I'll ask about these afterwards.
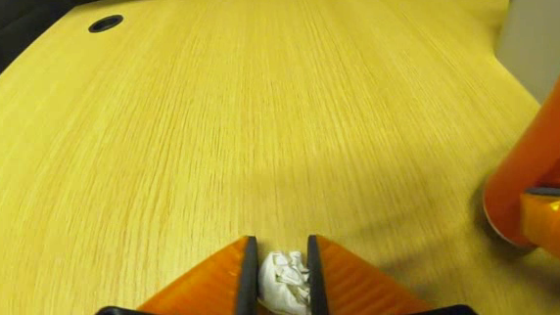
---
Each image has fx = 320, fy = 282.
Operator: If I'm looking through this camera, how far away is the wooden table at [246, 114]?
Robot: 224 millimetres
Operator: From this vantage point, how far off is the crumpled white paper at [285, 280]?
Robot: 130 millimetres
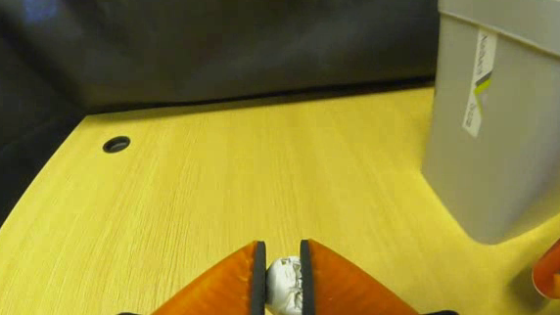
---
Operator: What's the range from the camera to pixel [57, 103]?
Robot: 515 millimetres
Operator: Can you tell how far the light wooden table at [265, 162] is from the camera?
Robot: 446 millimetres
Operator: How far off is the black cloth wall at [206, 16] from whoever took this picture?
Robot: 426 millimetres
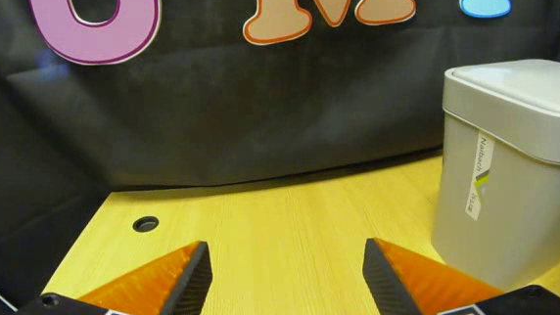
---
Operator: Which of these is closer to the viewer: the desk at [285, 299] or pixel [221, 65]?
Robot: the desk at [285, 299]
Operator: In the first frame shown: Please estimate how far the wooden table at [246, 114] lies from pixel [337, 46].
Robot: 133 millimetres
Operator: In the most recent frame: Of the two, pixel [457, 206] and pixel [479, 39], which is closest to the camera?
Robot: pixel [457, 206]
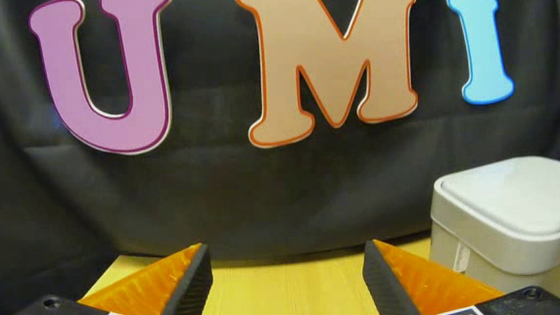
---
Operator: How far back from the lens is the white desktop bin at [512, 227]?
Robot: 211 millimetres
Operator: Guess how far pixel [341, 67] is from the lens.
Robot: 488 millimetres
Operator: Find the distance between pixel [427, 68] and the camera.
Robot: 526 millimetres
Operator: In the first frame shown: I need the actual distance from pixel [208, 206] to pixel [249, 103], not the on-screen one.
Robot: 99 millimetres
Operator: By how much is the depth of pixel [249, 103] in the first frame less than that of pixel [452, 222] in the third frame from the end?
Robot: 92 millimetres
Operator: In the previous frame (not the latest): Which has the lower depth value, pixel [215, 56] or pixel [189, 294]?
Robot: pixel [189, 294]
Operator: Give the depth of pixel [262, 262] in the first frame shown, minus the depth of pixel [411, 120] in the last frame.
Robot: -401 millimetres
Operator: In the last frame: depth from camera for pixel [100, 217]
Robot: 542 millimetres
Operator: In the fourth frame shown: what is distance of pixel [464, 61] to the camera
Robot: 534 millimetres
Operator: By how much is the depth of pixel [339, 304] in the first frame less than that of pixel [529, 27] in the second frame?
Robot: 61 millimetres
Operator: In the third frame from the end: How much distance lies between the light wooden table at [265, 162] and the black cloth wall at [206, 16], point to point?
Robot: 270 millimetres
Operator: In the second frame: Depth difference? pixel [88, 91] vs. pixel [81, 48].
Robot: 83 millimetres
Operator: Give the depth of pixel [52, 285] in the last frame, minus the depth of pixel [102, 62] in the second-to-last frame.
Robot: 95 millimetres
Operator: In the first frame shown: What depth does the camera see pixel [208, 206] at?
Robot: 175 millimetres
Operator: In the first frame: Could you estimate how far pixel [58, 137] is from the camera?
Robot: 208 millimetres
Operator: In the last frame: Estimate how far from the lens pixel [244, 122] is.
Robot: 491 millimetres
